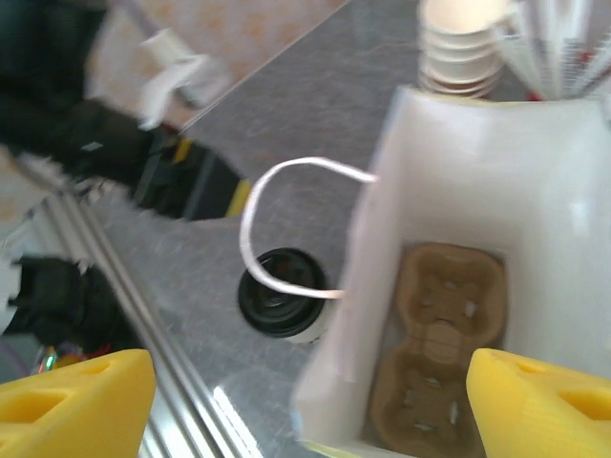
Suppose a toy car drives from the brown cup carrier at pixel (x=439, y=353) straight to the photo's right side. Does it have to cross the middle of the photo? no
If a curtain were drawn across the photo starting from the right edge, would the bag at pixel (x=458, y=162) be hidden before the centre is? yes
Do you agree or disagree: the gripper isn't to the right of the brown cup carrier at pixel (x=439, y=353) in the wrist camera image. agree
